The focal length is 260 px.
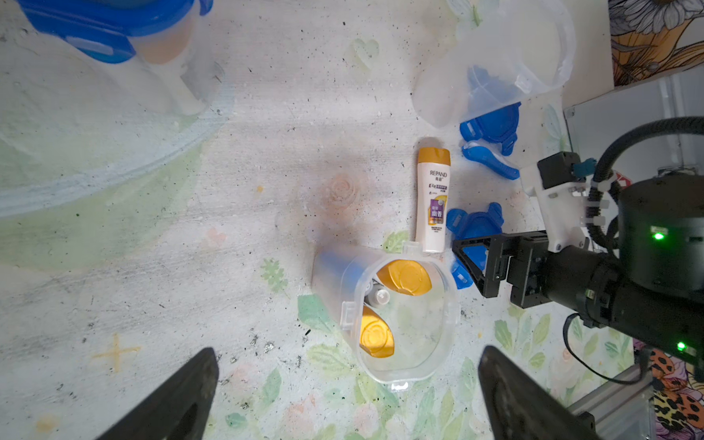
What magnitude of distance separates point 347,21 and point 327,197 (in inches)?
7.55

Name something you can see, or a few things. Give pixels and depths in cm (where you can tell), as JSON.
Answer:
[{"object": "large clear bowl", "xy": [104, 148]}, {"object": "upright clear cup", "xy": [395, 311]}, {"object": "lidded kit", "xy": [116, 21], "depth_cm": 11.0}, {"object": "blue toothbrush", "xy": [489, 160], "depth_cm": 36.5}, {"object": "empty clear cup", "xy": [493, 66]}, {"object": "white bottle", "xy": [433, 201], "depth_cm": 31.6}]

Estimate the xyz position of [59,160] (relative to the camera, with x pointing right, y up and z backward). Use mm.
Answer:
(-236, 45, -212)

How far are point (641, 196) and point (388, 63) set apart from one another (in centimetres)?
26.5

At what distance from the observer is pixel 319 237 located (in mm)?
292

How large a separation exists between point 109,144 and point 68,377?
0.181 metres

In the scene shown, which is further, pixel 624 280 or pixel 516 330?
pixel 516 330

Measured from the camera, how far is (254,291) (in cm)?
26.8

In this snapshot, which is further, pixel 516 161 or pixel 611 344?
pixel 611 344

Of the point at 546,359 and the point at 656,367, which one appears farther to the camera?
the point at 656,367

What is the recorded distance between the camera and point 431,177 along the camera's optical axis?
319mm

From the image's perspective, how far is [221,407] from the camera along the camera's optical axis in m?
0.258

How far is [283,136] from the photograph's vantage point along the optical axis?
27.6 cm

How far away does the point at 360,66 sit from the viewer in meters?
0.307

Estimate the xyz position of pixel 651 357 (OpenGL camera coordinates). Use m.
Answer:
(0.612, -0.262, -0.550)

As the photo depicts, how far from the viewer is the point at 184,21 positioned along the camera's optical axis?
12.7 cm

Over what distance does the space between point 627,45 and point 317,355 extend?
772 mm

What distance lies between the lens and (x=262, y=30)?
0.877ft
